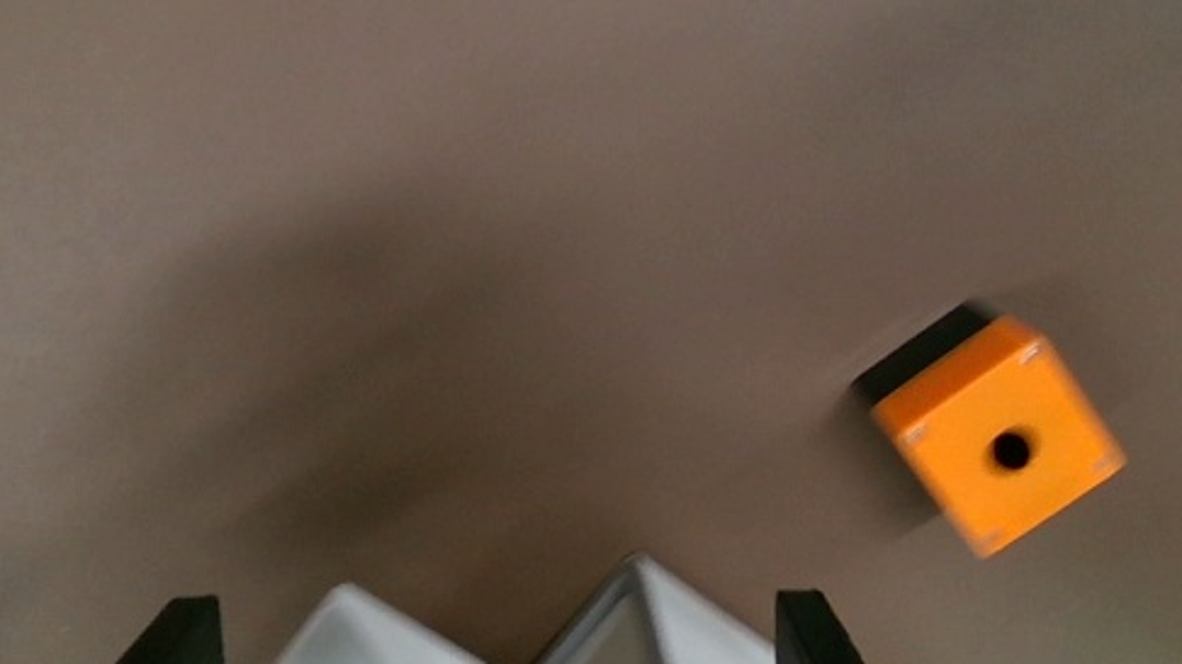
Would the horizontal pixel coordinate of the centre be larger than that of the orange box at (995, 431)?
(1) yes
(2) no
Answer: (2) no
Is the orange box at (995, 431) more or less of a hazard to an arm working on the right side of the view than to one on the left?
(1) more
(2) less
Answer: (1) more
